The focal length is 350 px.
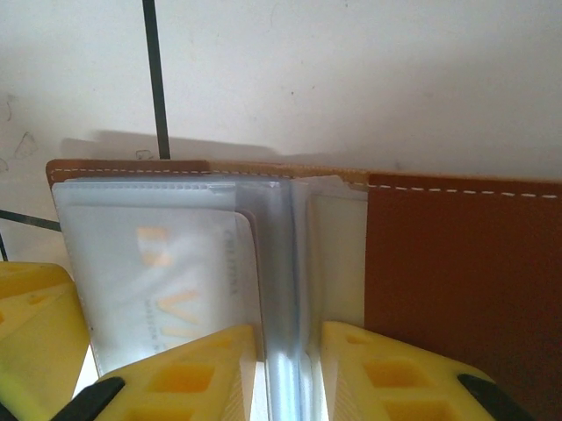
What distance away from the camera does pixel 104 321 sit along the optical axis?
0.104 metres

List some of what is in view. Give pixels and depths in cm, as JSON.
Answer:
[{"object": "brown cover", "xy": [457, 272], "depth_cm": 6.8}]

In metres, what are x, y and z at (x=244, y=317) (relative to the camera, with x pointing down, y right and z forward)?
(0.027, -0.009, 0.089)

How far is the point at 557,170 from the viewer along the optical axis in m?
0.063

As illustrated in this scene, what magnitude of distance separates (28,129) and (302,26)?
0.105 m

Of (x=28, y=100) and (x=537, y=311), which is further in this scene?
(x=28, y=100)

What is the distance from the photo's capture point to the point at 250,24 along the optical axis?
3.06 inches

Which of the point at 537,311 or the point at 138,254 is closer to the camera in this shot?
the point at 537,311

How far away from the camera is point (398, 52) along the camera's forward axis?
0.222 ft

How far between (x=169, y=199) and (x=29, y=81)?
0.075 metres

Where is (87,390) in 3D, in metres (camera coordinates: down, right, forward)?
(0.031, -0.034, 0.060)

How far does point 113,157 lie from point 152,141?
0.058 feet

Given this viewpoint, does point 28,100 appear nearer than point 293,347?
No

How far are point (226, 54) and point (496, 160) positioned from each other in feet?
0.207

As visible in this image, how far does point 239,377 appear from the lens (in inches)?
2.67

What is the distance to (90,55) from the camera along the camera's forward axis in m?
0.099

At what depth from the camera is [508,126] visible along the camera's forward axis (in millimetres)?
64

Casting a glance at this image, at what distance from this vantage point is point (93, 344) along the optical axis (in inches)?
4.37
